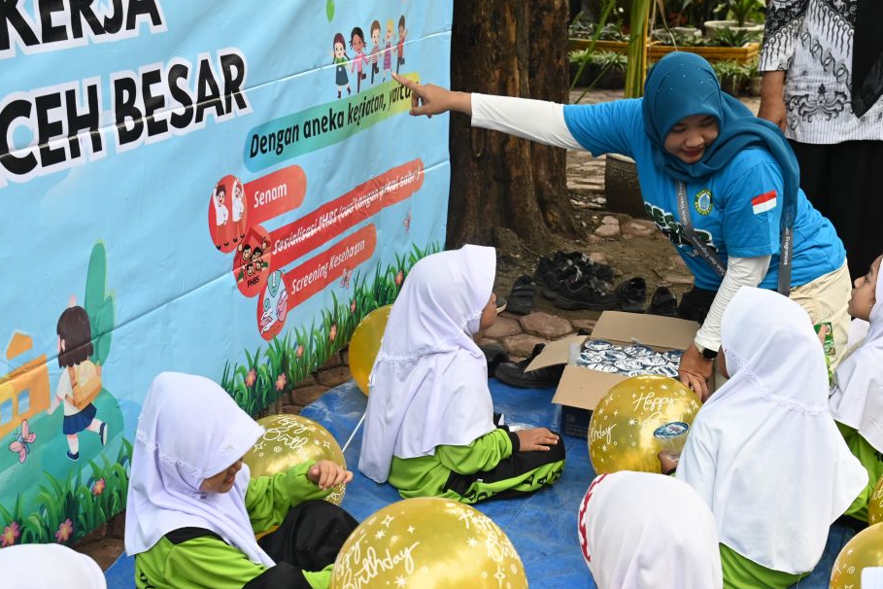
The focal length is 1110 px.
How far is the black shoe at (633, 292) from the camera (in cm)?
606.2
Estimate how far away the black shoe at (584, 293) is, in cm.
608.6
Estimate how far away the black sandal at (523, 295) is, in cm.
604.3
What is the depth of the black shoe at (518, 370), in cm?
494.9
